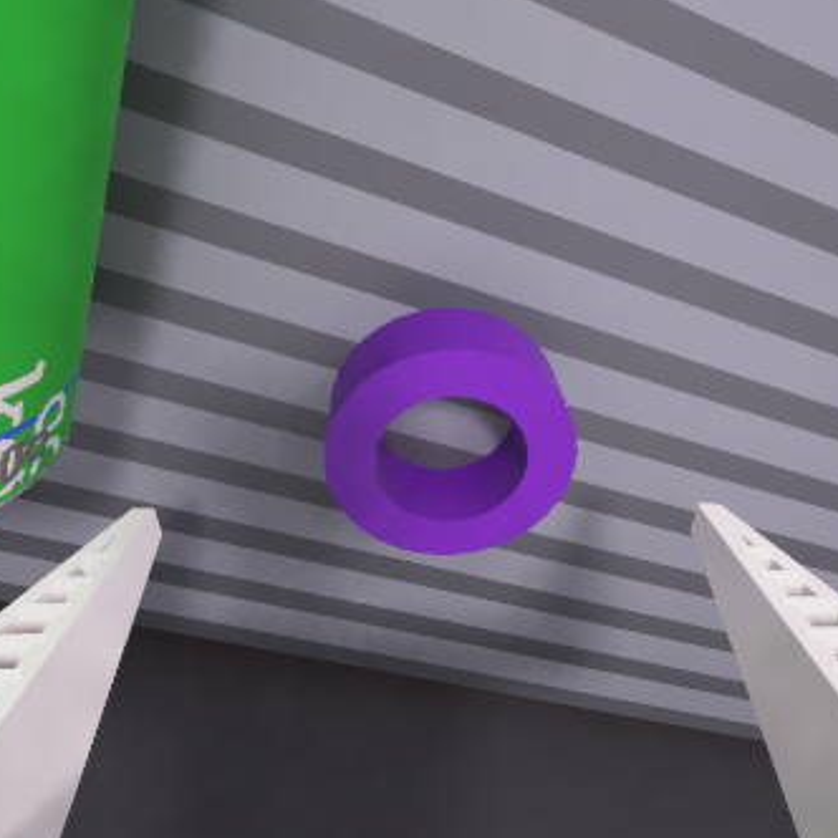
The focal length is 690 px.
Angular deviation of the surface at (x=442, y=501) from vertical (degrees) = 0
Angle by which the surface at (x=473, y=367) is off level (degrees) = 0
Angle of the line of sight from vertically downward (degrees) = 33
